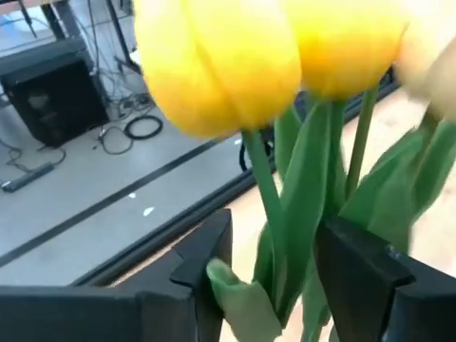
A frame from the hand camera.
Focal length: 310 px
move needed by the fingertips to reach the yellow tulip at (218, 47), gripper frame 0.6 in to the left, then 2.3 in up, then 1.2 in back
